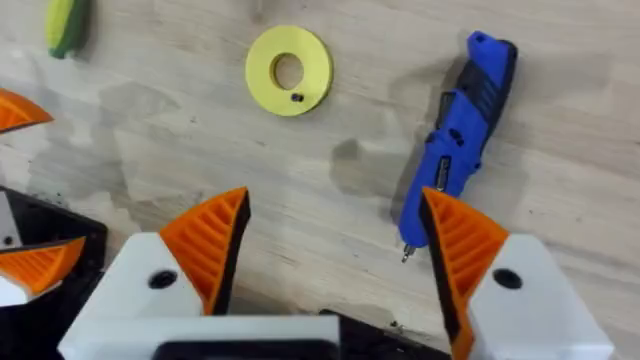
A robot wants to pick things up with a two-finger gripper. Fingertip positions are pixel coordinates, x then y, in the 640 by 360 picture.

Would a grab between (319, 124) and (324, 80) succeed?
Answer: No

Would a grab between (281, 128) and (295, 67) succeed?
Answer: Yes

